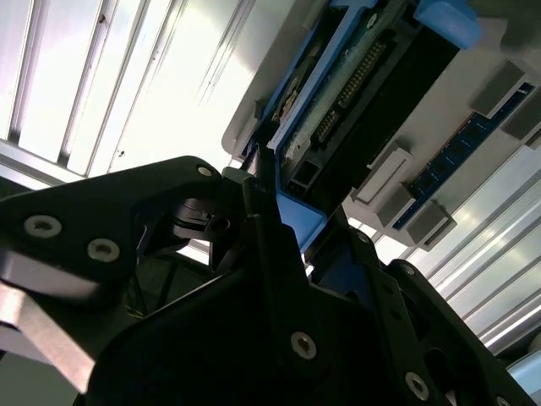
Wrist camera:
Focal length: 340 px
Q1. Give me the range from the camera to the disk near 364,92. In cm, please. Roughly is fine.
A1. Looks like 11 cm.

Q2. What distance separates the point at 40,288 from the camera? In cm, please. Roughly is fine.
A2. The depth is 6 cm.

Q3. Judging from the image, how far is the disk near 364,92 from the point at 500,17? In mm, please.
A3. Around 63 mm.

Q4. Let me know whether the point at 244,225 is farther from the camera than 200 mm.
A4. No.

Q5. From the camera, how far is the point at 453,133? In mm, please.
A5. Around 261 mm.

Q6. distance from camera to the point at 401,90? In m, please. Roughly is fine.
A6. I'd estimate 0.10 m.

